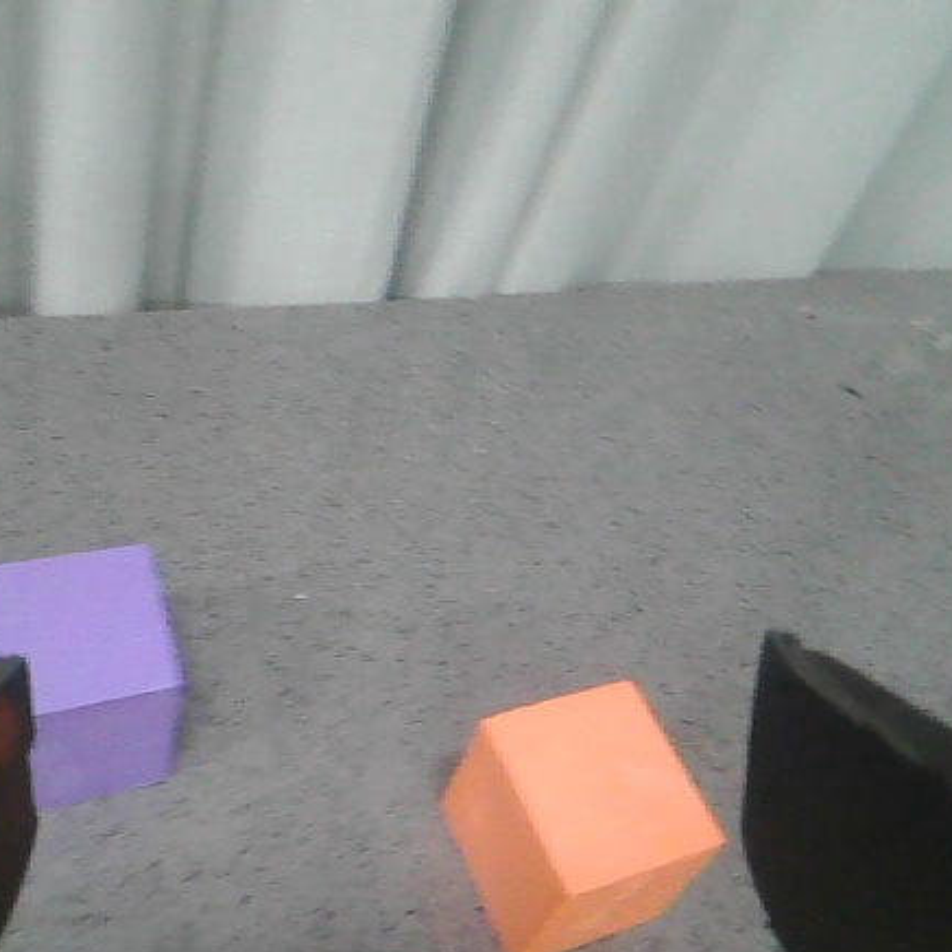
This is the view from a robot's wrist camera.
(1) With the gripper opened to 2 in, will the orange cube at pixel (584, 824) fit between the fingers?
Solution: No
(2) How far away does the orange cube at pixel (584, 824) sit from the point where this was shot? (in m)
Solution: 0.331 m
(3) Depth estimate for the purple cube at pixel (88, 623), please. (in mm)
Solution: 350 mm
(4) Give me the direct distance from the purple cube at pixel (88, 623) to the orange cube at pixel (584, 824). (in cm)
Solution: 17.0 cm
